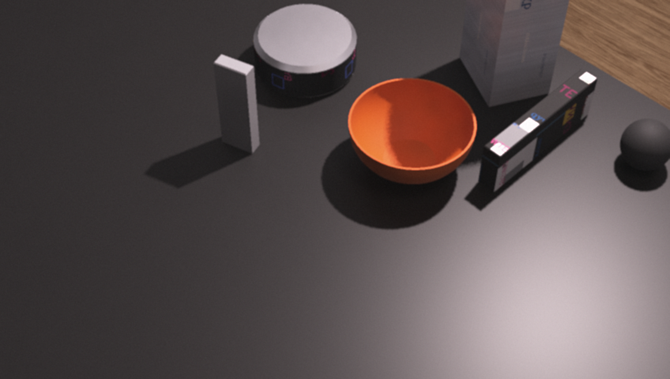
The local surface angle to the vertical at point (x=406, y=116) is 45°.
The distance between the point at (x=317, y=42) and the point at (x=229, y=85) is 4.4 in.
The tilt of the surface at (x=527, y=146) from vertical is 0°.
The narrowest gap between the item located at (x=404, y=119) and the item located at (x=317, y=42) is 1.8 in.
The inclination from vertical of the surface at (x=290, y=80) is 0°.
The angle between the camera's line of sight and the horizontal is 49°.
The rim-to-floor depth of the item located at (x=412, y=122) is 1.6 in.
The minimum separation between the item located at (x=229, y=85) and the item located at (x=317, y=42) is 2.2 in.
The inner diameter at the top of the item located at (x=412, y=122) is 3.6 in.
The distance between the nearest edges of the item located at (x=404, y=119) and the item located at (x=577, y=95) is 0.3 in.
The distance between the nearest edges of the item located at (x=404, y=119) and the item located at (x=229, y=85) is 2.8 in.
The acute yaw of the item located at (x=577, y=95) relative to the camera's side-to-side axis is 45°.
